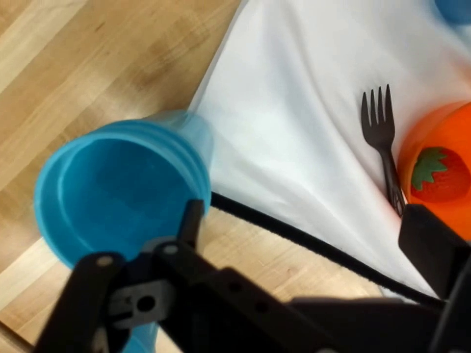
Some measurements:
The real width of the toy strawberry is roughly 47 mm.
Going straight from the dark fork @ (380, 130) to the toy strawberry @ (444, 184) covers 63 mm.
